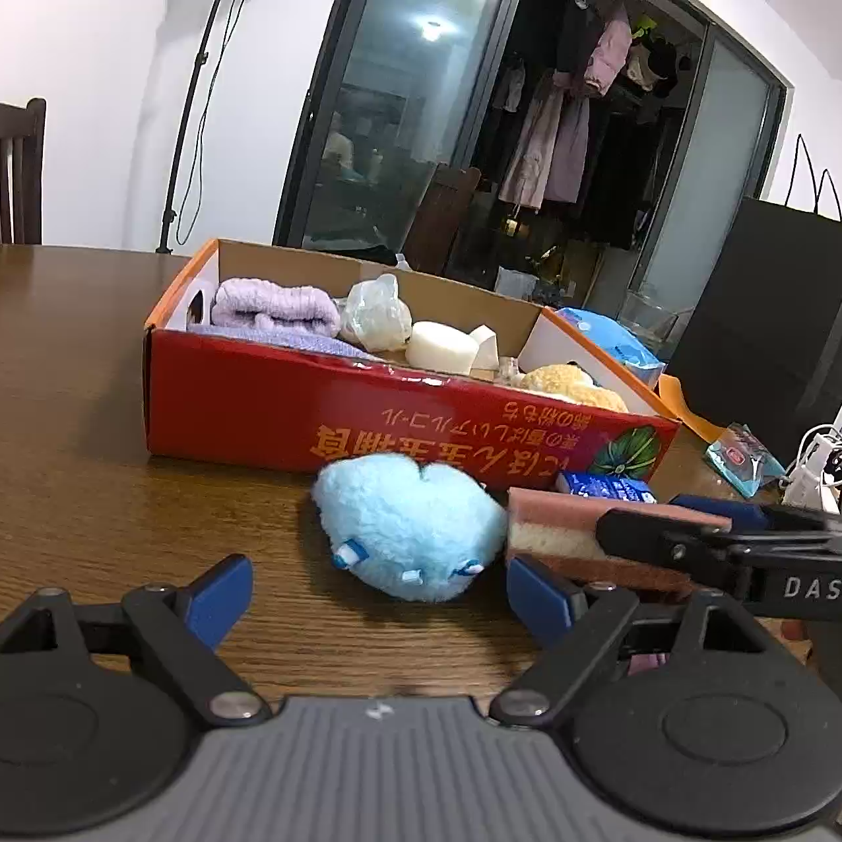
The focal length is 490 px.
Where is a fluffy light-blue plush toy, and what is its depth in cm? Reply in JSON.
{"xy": [408, 525], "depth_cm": 19.1}
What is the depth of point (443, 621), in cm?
19.8
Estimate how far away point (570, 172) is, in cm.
262.5
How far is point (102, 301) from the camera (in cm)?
38.2
